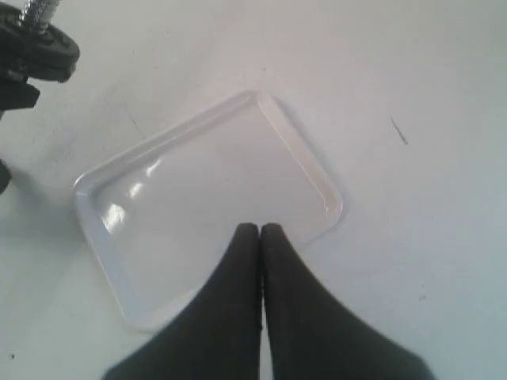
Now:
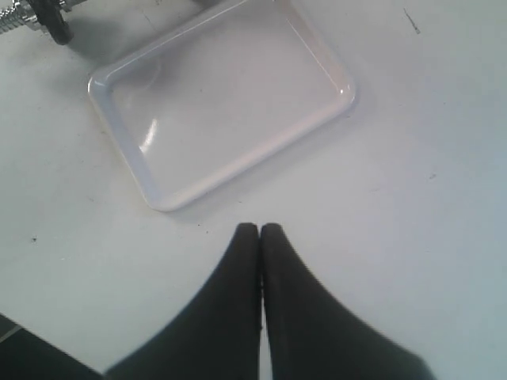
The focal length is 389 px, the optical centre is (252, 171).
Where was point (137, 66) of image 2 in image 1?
[124, 171]
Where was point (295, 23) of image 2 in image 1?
[284, 129]
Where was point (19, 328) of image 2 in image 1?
out of view
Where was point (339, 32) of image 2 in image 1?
[327, 141]
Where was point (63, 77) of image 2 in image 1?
[49, 181]
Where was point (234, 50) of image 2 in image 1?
[222, 156]
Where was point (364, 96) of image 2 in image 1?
[351, 210]
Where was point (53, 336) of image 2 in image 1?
out of view
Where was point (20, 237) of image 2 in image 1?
out of view
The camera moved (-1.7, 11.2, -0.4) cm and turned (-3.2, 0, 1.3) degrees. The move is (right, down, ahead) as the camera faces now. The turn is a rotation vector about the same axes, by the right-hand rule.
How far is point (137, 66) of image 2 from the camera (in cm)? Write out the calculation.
Same point in image 1: (124, 171)
Lens distortion: small
With the camera's turn undone = (124, 171) rotated by (3.2, 0, -1.3) degrees = (124, 152)
Disparity in y = 152 − 66 = 86 px
Pixels from centre = 152 − 171 = -19 px
Depth = (focal length × move down − pixels from centre × move ahead) ÷ disparity = (389 × 11.2 − (-19) × (-0.4)) ÷ 86 = (4356.8 − 7.6) ÷ 86 = 4349.2 ÷ 86 = 50.6 cm
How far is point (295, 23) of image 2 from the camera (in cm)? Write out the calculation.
Same point in image 1: (284, 129)
Lens distortion: small
With the camera's turn undone = (284, 129) rotated by (3.2, 0, -1.3) degrees = (283, 106)
Disparity in y = 106 − 23 = 83 px
Pixels from centre = 106 − 171 = -65 px
Depth = (focal length × move down − pixels from centre × move ahead) ÷ disparity = (389 × 11.2 − (-65) × (-0.4)) ÷ 83 = (4356.8 − 26) ÷ 83 = 4330.8 ÷ 83 = 52.2 cm
